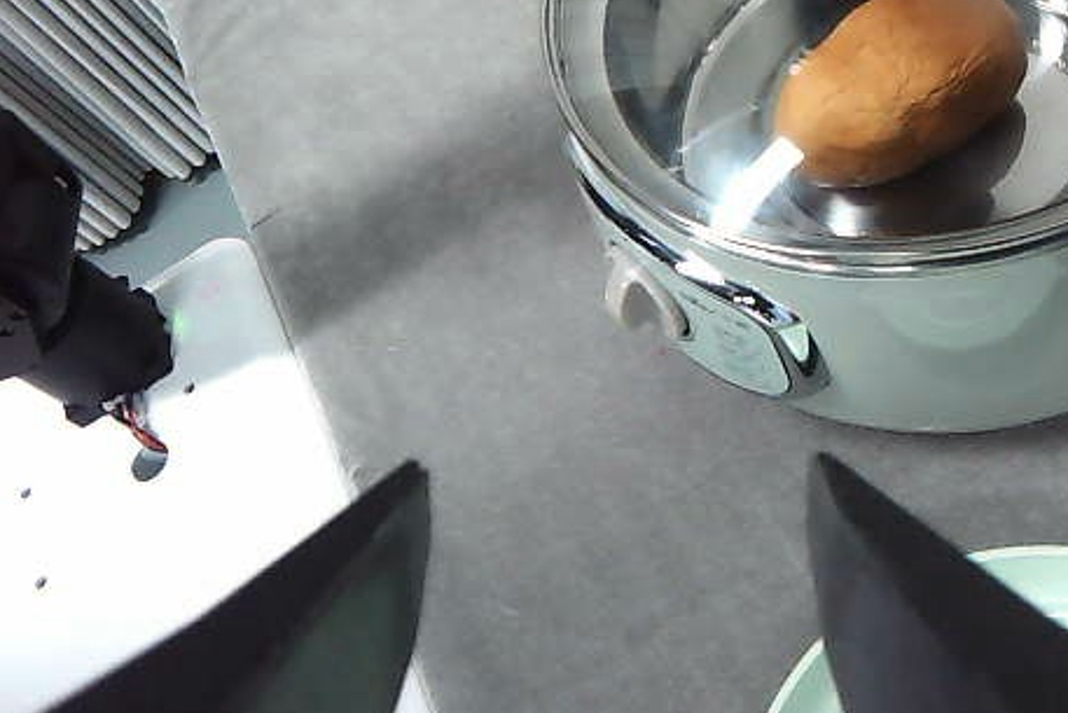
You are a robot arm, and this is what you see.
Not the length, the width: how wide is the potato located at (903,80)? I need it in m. Something like 0.061m.
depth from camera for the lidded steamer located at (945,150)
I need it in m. Maybe 0.382m.
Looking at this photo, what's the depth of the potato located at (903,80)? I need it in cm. 35.4cm, roughly.
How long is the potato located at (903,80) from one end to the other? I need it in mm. About 87mm.
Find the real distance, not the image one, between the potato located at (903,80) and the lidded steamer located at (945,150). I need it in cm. I'd say 4.2cm.
